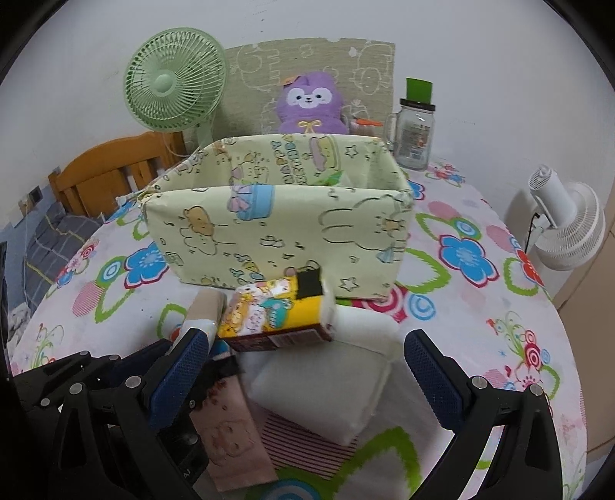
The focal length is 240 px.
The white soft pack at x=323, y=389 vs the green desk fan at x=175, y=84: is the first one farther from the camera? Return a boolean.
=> False
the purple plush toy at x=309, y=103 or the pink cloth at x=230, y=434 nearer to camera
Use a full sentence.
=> The purple plush toy at x=309, y=103 and the pink cloth at x=230, y=434 differ in depth, and the closer of them is the pink cloth.
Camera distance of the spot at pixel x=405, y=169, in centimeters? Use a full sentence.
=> Measured from the camera, the spot at pixel x=405, y=169 is 41.3 centimeters away.
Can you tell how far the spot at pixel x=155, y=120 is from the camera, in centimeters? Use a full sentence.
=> In this image, the depth of the spot at pixel x=155, y=120 is roughly 32.0 centimeters.
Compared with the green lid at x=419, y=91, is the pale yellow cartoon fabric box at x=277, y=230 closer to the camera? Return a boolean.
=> True
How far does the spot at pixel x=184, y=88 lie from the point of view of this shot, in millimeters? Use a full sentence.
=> The distance between the lens and the spot at pixel x=184, y=88 is 281 millimeters.
